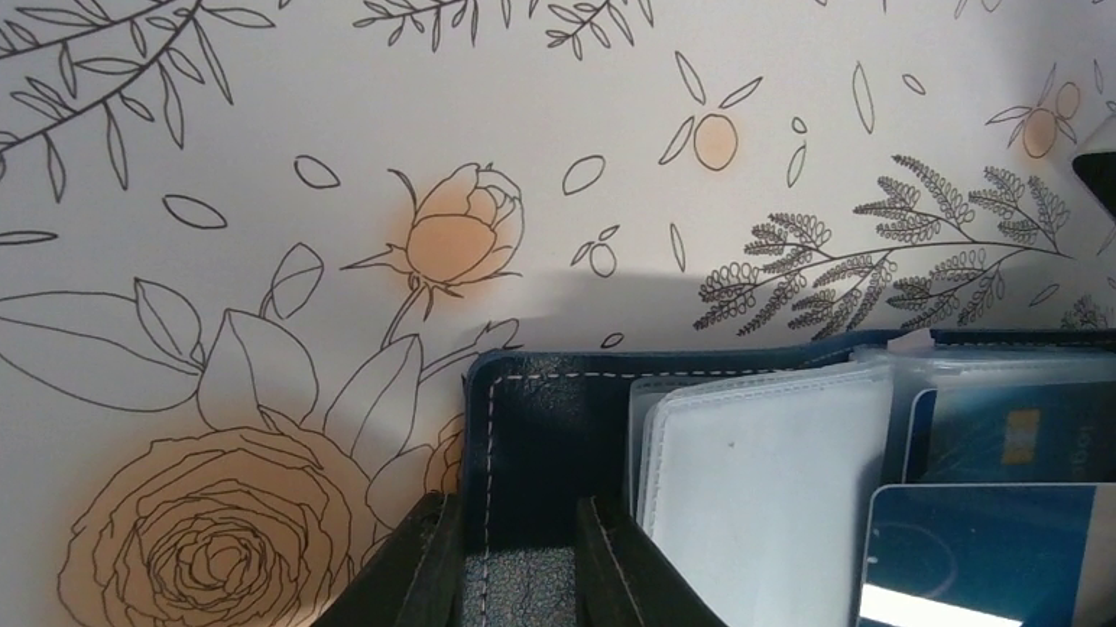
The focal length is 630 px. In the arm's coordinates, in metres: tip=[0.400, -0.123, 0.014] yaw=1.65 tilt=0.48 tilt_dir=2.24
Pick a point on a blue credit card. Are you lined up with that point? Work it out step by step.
Blue credit card: at (1019, 432)
Spot straight below the gripper: (512, 515)
Error right in the image ~ 0.101 m
Error up in the image ~ 0.002 m
Image right, in the arm's axes = (cos(yaw), sin(yaw)) = (cos(1.65), sin(1.65)) = (-0.079, 0.997)
Image up, in the arm's axes = (-sin(yaw), cos(yaw)) = (-0.997, -0.079)
Move = error right * image right + error up * image up = 0.101 * (-0.079, 0.997) + 0.002 * (-0.997, -0.079) = (-0.010, 0.101) m
New position = tip + move = (0.400, -0.123) + (-0.010, 0.101) = (0.390, -0.022) m
Length of the move = sqrt((-0.010)**2 + 0.101**2) = 0.101 m
Lined up (within 0.02 m)? 0.101 >= 0.02, so no
